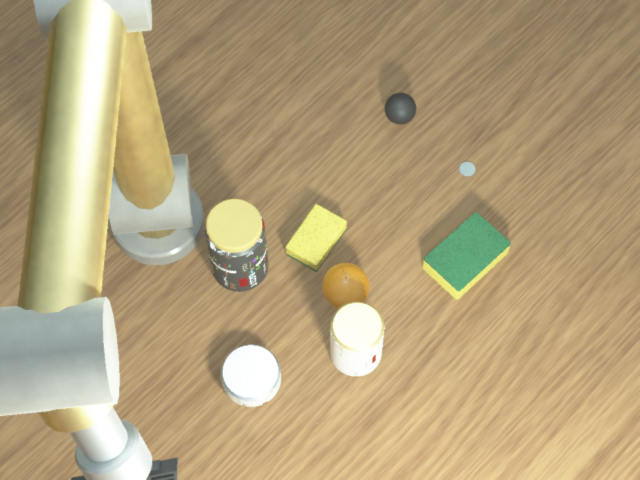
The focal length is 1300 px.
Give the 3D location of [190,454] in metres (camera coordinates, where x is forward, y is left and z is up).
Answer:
(1.826, 0.181, -0.300)

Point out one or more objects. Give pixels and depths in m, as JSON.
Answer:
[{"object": "jar", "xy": [237, 245], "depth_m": 1.796}, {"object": "sponge", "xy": [466, 255], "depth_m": 1.915}]

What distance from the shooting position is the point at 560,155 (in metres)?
2.025

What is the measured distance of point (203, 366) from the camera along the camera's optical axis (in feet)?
6.172

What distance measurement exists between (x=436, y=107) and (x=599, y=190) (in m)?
0.286

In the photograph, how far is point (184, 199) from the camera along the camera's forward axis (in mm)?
1838

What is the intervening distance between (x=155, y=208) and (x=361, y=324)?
33.5cm

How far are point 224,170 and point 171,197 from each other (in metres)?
0.197

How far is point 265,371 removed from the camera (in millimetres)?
1841

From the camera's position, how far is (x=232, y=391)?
182.8 cm

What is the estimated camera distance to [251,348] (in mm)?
1855

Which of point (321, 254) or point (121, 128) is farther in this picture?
point (321, 254)

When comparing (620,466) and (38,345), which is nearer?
(38,345)

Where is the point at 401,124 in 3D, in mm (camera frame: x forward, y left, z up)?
(2033, -127, 180)

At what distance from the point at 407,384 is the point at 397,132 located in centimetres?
41.5

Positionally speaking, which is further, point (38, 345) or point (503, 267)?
point (503, 267)

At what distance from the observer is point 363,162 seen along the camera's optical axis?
6.633 ft

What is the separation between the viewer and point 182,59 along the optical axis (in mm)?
2103
